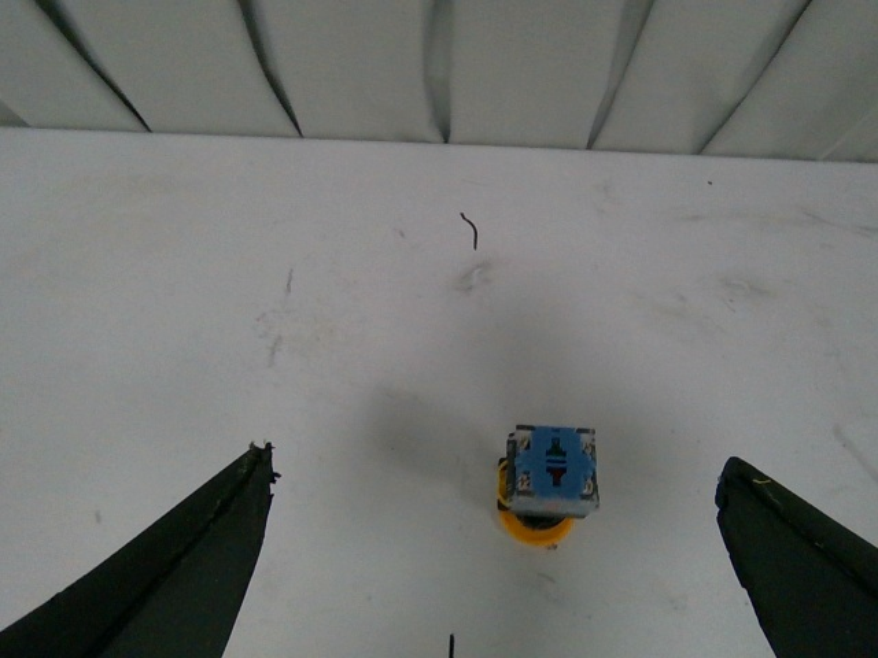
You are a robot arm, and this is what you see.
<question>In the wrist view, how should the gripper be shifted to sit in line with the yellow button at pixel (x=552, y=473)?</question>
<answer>right 3.5 centimeters and down 8.2 centimeters</answer>
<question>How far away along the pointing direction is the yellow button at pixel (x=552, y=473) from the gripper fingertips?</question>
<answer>7.9 centimeters</answer>
